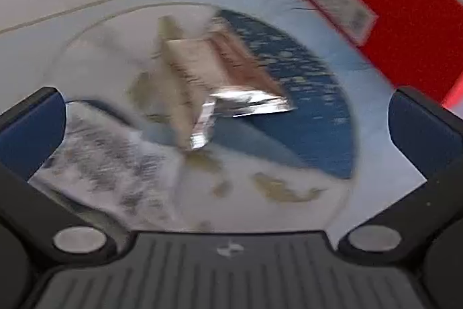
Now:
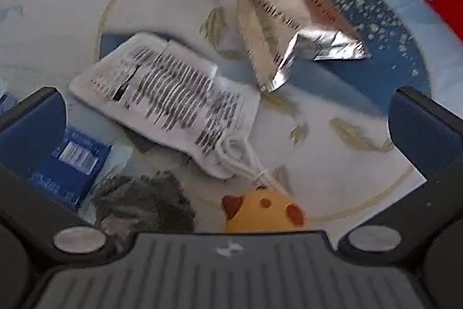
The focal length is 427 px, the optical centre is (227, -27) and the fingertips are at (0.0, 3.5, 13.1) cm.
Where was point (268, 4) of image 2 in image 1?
[185, 70]
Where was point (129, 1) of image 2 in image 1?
[60, 71]
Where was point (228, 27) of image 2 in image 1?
[154, 91]
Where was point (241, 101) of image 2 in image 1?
[165, 163]
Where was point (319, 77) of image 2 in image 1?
[242, 133]
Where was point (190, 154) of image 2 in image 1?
[116, 214]
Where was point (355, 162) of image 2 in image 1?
[277, 214]
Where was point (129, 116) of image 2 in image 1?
[59, 181]
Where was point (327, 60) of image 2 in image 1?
[249, 116]
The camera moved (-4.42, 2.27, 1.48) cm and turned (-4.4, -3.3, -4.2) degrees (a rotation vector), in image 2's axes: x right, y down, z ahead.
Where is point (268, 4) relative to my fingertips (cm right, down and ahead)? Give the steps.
In image 1: (185, 70)
Lens distortion: small
Corrected for the turn = (185, 70) rotated by (4.4, 3.3, 4.2) degrees = (204, 33)
Disparity in x = 204 − 268 = -64 px
Pixels from centre = 204 − 227 = -23 px
Depth = (focal length × move right − pixels from centre × move ahead) / disparity = (427 × (-4.42) − (-23) × 1.48) / (-64) = (-1887.34 − (-34.04)) / (-64) = -1853.3 / (-64) = 29.0 cm
Right of the camera = (x − centre x) × depth / focal length = (268 − 227) × 29.0 / 427 = 2.8 cm
Down from the camera = (y − centre y) × depth / focal length = (4 − (-27)) × 29.0 / 427 = 2.1 cm
Offset = (right, down, depth) − fingertips = (2.8, 2.1, 29.0) − (0.0, 3.5, 13.1) = (2.8, -1.4, 15.9) cm
If I closed now, would that point be between the fingertips? no
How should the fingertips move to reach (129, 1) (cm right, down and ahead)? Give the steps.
In image 1: (60, 71)
Lens distortion: too large to triangulate
Depth by eye ≈ 31.0 cm
Right of the camera ≈ -7.3 cm
Down from the camera ≈ 2.0 cm
Offset = (right, down, depth) − fingertips = (-7.3, 2.0, 31.0) − (0.0, 3.5, 13.1) = (-7.3, -1.5, 17.9) cm
If I closed now, would that point be between the fingertips? no
